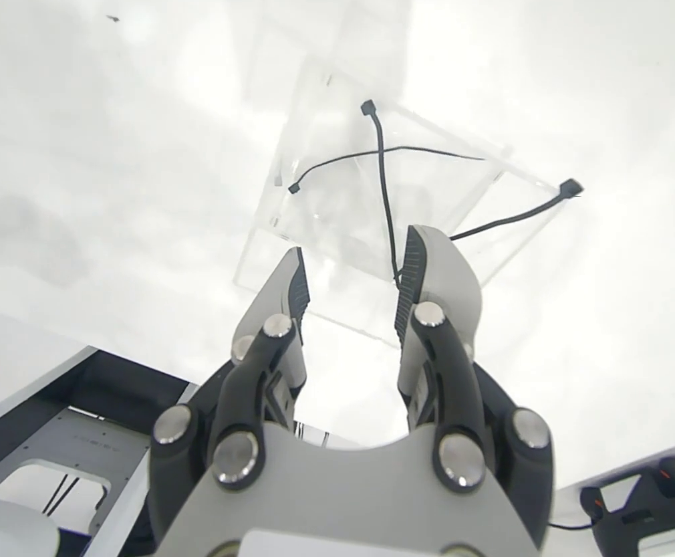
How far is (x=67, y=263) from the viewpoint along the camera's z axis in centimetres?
20.0

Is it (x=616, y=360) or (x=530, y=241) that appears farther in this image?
(x=616, y=360)

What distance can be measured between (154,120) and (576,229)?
210mm

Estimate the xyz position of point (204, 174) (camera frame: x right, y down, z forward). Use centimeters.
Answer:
(-6.6, -5.3, 14.9)

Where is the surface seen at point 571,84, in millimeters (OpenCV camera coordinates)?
(91, -75, 103)

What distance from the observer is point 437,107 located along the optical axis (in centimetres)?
11.5

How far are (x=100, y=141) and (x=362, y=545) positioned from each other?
186mm

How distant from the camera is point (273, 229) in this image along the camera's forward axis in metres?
0.17

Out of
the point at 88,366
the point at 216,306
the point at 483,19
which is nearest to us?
the point at 483,19

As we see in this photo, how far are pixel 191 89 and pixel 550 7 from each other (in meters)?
0.14

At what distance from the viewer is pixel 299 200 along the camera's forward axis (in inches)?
5.97

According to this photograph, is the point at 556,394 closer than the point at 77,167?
No

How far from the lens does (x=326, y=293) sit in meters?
0.19

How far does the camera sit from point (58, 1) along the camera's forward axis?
0.11m

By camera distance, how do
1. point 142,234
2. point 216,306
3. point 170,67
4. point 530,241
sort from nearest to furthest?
1. point 170,67
2. point 530,241
3. point 142,234
4. point 216,306

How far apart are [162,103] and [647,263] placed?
0.823ft

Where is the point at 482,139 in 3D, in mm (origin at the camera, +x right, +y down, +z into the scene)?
(64, -61, 120)

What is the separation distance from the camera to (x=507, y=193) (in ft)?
0.44

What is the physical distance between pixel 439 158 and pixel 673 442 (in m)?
0.30

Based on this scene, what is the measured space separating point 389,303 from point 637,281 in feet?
0.44

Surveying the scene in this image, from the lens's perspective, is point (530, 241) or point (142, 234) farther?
point (142, 234)

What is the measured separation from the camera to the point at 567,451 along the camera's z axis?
0.26 meters

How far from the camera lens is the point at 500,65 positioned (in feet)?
0.34
